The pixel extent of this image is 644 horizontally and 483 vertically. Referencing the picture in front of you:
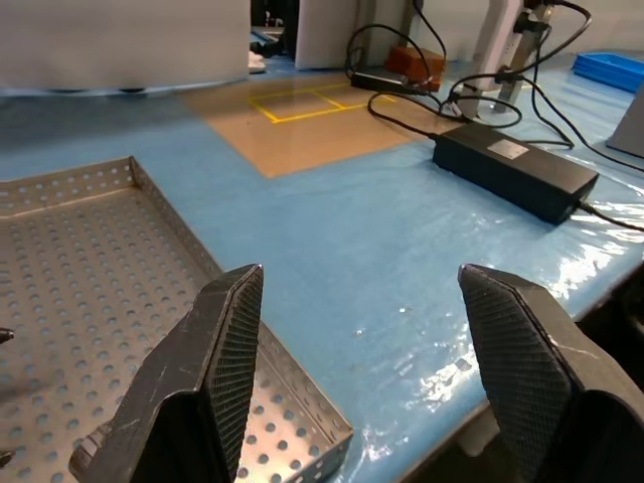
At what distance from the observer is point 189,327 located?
2.88 inches

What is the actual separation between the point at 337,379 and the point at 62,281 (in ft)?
0.807

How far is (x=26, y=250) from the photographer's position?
36.1 centimetres

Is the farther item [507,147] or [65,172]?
[507,147]

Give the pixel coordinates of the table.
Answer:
[332,221]

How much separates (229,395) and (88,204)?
0.425 meters

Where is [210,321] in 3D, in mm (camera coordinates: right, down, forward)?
(-20, 14, 74)

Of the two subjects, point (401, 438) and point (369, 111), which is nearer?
point (401, 438)

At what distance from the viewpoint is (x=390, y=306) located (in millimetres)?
352

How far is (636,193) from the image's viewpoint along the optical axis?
0.577 m

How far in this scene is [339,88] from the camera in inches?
31.37

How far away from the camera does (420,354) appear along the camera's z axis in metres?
0.317

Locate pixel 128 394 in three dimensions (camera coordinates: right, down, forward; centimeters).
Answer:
(-3.0, 2.4, 6.2)

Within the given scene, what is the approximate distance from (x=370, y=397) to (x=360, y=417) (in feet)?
0.053

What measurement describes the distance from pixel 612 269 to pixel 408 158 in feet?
0.961

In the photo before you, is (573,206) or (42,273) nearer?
(42,273)

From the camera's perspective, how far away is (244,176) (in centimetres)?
49.4

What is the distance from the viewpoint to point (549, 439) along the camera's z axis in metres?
0.065
